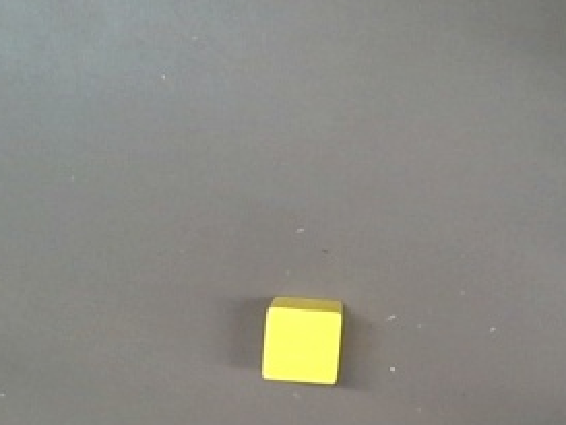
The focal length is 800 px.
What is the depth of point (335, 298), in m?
0.57
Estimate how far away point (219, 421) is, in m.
0.59
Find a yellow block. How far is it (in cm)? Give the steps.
Pixel: (304, 329)
Opposite edges: (299, 380), (305, 300)
Apparent size = sqrt((305 - 299)**2 + (380 - 300)**2) = 80 px
Real size ~ 5.4 cm
Distance = focal length * real size / apparent size = 800 * 5.4 / 80 = 54.0 cm
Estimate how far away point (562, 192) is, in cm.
56.1
